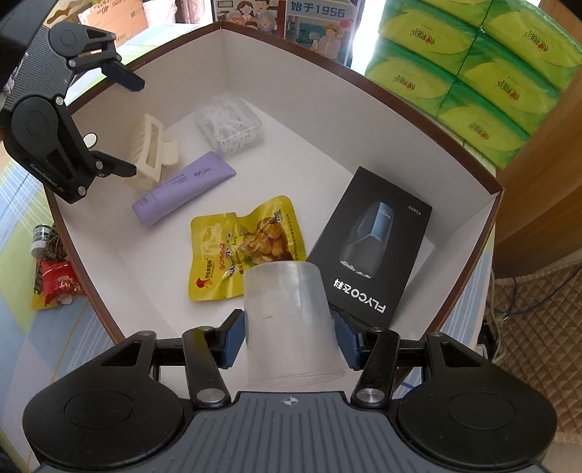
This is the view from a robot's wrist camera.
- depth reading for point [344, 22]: 0.278 m.
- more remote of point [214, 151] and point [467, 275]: Point [214, 151].
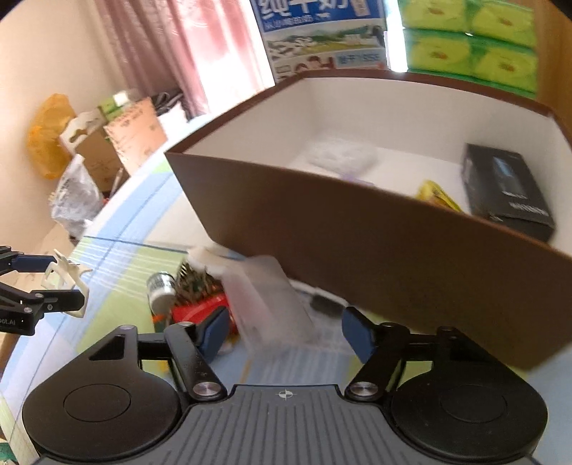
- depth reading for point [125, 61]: 1.272 m.
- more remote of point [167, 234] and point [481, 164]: Point [167, 234].
